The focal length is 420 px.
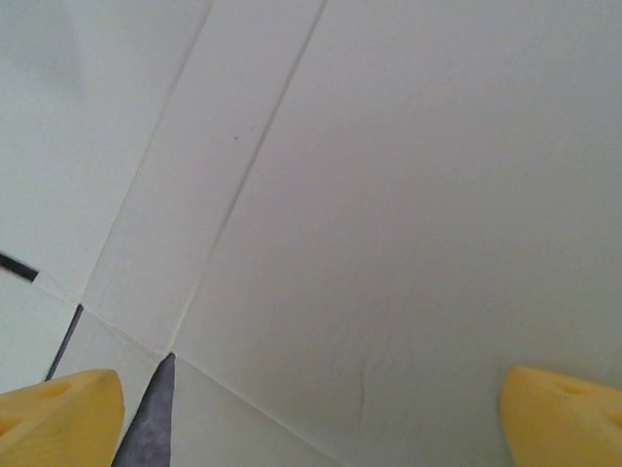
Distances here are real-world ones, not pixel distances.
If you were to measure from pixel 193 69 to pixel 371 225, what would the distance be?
8.0cm

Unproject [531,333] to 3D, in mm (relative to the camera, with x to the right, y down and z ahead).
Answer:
(50, 23, 96)

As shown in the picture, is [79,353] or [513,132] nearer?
[513,132]

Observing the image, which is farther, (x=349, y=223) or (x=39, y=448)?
(x=349, y=223)

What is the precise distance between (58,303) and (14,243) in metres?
0.033

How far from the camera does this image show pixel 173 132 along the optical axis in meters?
0.137

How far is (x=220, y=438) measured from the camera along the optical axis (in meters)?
0.118

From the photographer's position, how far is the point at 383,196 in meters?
0.111

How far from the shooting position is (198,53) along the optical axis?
0.137 meters

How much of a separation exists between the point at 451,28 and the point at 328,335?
88 mm

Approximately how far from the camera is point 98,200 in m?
0.144

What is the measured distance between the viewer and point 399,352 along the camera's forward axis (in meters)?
0.105

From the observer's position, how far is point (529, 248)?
0.098m

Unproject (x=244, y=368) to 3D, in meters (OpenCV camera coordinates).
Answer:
(-0.019, 0.038, 0.118)

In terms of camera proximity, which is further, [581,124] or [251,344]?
[251,344]

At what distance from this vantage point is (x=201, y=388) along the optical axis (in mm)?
122

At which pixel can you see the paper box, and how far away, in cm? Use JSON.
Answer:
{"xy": [391, 189], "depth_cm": 11.1}

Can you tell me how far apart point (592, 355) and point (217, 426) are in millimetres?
96
